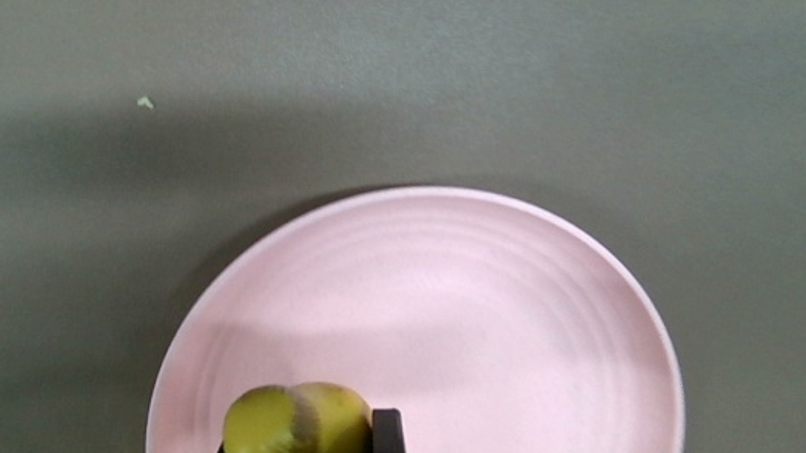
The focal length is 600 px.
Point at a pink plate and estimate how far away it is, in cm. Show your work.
Location: (461, 307)
Opposite edges: (186, 319), (682, 390)
Span in the image = √((682 − 186)² + (390 − 319)²) = 501 px
Real span ≈ 18.3 cm
Depth = focal length × real span / span in the image = 600 × 18.3 / 501 = 21.9 cm
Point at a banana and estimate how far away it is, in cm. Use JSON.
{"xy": [299, 438], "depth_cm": 12.4}
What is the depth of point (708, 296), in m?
0.245
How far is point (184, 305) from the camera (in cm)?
22.7
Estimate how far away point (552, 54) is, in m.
0.220
